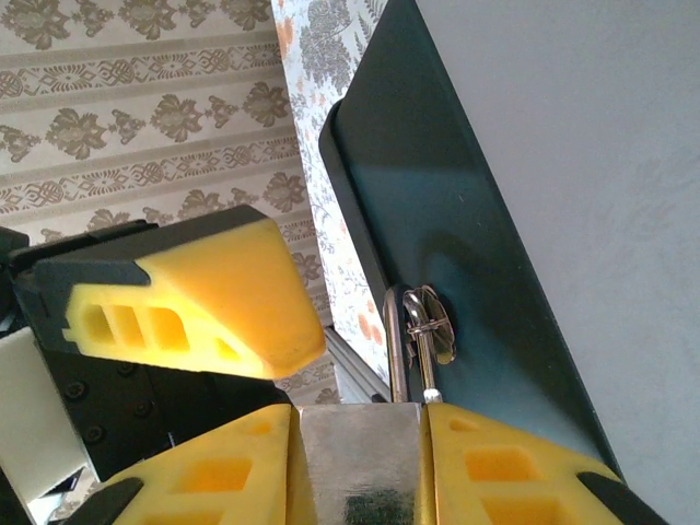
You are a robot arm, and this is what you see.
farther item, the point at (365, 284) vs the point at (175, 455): The point at (365, 284).
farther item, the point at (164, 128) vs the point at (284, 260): The point at (164, 128).
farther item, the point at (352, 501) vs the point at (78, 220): The point at (78, 220).
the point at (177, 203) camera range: 0.659 m.
